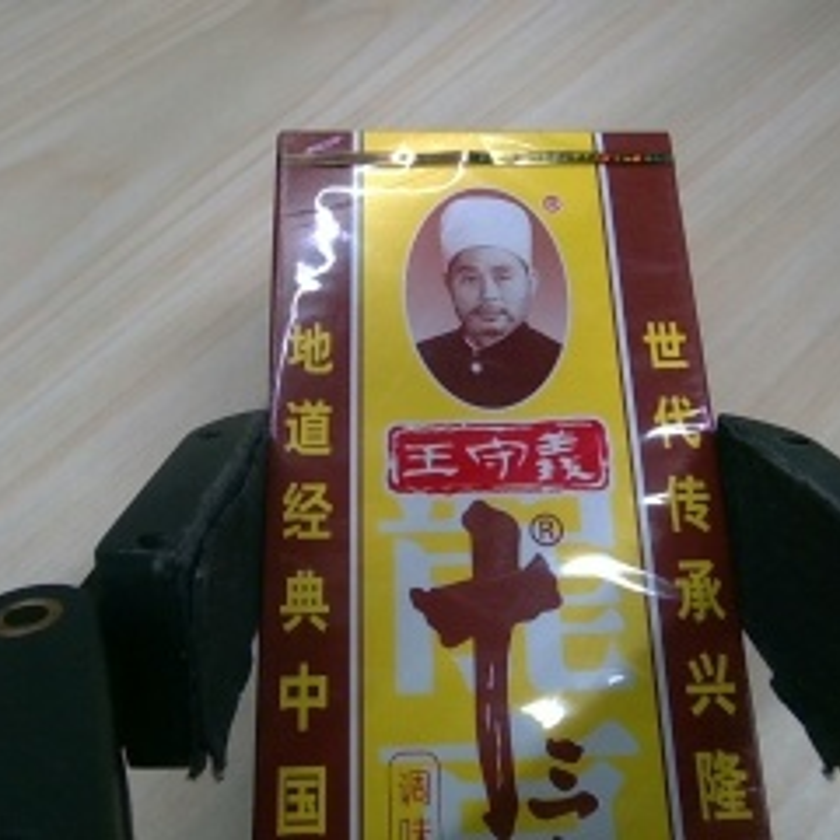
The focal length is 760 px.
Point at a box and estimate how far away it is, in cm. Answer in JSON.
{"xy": [502, 673], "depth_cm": 7.8}
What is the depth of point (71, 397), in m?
0.150
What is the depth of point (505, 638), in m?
0.080
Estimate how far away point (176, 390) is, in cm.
15.1
